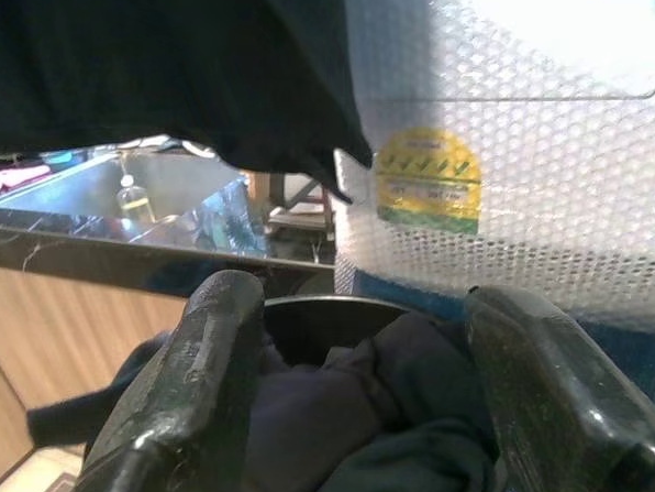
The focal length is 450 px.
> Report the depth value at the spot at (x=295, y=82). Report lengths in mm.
The camera is 195 millimeters from the spot at (x=295, y=82).
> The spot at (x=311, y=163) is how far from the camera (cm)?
About 24.4 centimeters from the camera.
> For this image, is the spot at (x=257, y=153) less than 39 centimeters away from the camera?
Yes
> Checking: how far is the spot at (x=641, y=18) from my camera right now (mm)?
Maybe 237 millimeters.
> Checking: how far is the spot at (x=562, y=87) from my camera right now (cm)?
Estimated at 26.4 centimeters.
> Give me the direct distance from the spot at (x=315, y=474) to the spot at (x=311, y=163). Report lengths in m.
My estimate is 0.171 meters.
